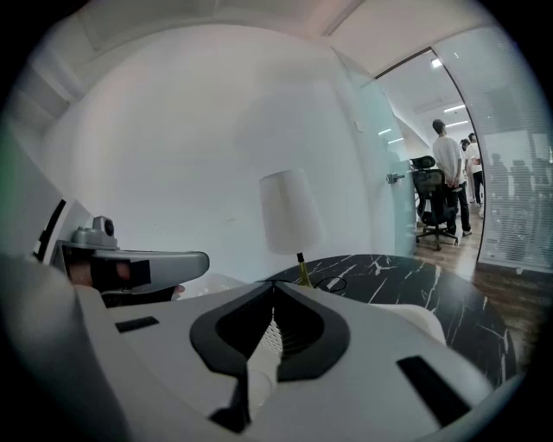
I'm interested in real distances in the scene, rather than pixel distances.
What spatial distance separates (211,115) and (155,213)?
0.47m

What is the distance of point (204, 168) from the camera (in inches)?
17.71

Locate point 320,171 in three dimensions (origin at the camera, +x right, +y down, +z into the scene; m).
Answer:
(0.231, -0.254, 0.645)

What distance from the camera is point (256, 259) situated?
0.53 meters

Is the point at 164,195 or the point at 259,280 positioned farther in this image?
the point at 259,280

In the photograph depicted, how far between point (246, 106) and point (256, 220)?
0.54m

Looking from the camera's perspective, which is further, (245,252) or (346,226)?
(346,226)

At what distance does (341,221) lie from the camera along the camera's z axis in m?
0.70

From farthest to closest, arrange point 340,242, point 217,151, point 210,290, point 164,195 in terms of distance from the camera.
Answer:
point 340,242 → point 217,151 → point 164,195 → point 210,290

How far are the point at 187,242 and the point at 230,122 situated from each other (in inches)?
20.78

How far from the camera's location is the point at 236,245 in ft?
1.65

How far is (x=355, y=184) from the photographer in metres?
0.75

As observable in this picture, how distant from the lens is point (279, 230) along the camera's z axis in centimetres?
27.0

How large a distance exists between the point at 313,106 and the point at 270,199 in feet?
2.50

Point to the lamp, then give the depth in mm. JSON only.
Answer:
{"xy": [289, 211], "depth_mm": 256}

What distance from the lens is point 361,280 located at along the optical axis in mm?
372

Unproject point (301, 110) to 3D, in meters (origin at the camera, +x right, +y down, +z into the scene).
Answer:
(0.139, -0.611, 0.596)

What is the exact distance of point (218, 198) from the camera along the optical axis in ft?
1.56
